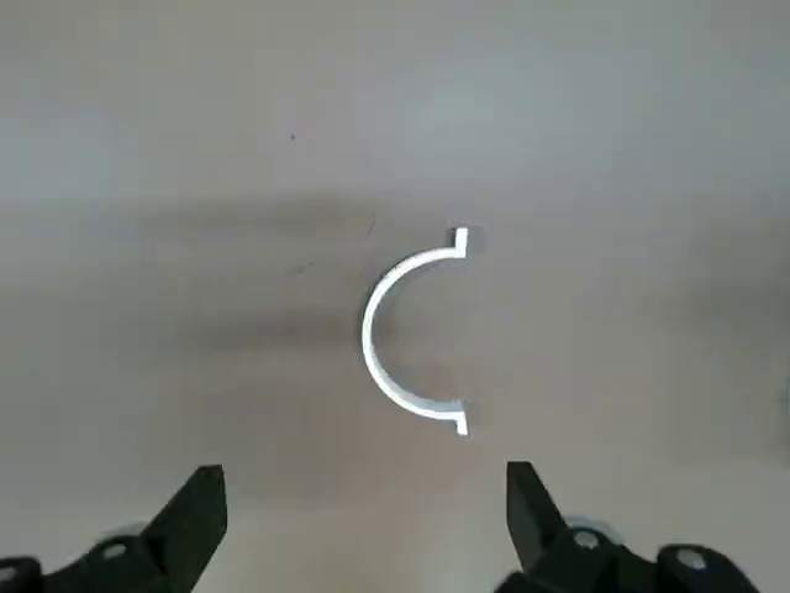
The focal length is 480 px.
[request] from the fingertips, is the large clamp at (369, 330) under 21cm away
[reply] No.
